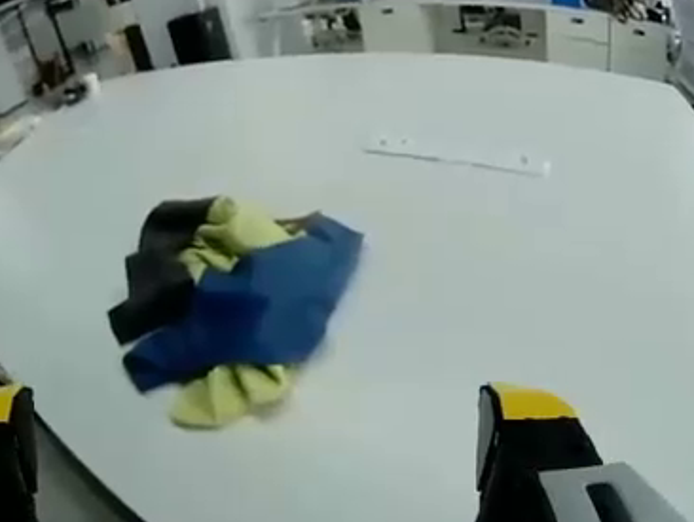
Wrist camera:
Question: Report the depth value at the point at column 145, row 158.
Answer: 28.8 in

Question: what is distance of the point at column 8, row 363 to the camera
Answer: 13.7 in

Question: Tell me the distance between the point at column 438, row 382 and the point at column 338, row 397.
Answer: 3.3 in

Question: In this picture, how far from the camera is the point at column 78, row 418?
Answer: 11.9 in

